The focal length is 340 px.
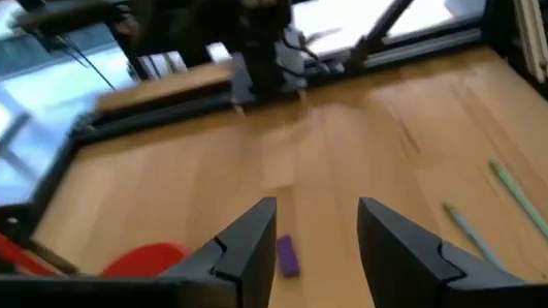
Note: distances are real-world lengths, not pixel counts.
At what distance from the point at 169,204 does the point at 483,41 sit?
52.4cm

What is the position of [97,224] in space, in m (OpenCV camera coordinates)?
(-0.242, 0.097, 0.465)

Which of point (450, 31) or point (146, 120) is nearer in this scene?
point (450, 31)

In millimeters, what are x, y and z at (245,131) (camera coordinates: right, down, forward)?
(-44, -34, 517)

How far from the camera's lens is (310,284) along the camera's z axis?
323 mm

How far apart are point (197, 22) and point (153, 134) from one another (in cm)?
32.2

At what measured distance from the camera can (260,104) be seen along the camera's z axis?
54.5 centimetres

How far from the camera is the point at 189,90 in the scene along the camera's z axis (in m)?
0.618

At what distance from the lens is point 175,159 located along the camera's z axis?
518 mm

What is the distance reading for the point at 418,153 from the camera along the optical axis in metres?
0.395

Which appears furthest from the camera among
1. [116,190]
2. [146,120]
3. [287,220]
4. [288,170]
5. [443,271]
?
[146,120]

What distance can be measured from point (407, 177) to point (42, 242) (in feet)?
1.616

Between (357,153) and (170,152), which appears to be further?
(170,152)

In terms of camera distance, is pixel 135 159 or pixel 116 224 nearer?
pixel 116 224

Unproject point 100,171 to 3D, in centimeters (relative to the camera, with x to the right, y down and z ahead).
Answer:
(-28.1, 2.8, 55.0)

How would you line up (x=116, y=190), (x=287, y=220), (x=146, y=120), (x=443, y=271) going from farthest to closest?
(x=146, y=120), (x=116, y=190), (x=287, y=220), (x=443, y=271)

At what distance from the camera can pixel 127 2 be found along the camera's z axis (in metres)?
0.770

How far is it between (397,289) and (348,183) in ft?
1.067

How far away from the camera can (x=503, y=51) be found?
477mm

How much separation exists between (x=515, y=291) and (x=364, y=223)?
0.185ft

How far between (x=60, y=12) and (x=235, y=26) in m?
0.700

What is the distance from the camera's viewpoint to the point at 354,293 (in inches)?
12.03

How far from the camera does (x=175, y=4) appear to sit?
0.330 m
